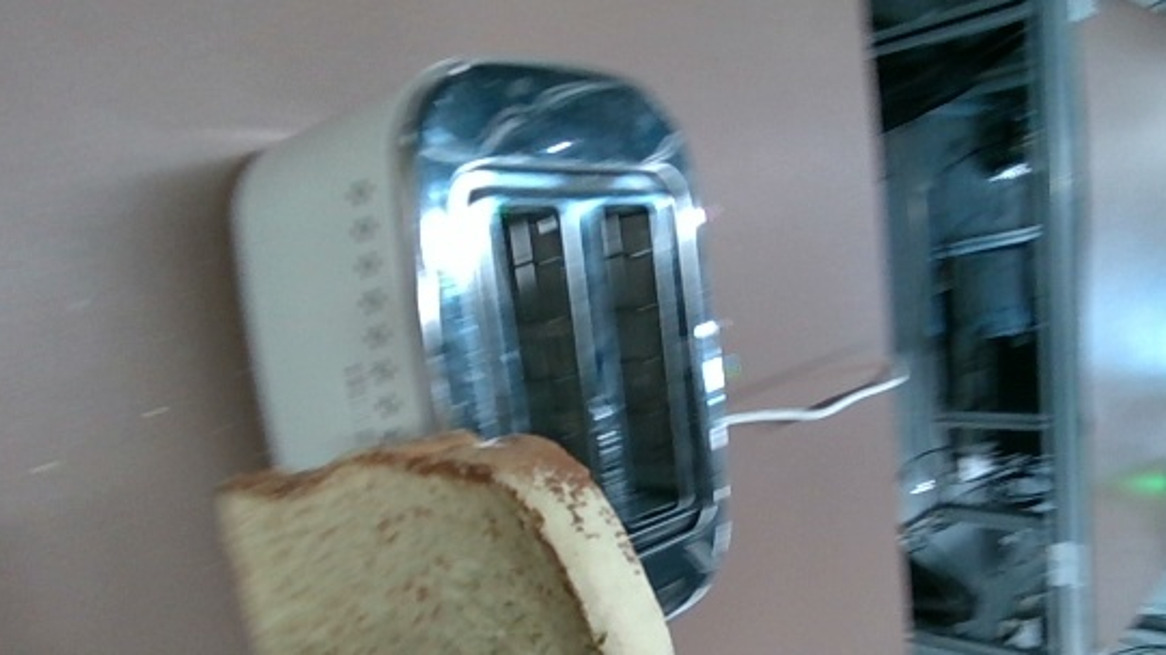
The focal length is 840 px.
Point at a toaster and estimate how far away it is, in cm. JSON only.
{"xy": [466, 253], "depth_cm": 30.2}
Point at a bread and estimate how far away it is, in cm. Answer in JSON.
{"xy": [447, 597], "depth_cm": 17.6}
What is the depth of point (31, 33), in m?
0.344
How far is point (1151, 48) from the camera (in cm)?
154.5
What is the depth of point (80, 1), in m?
0.356
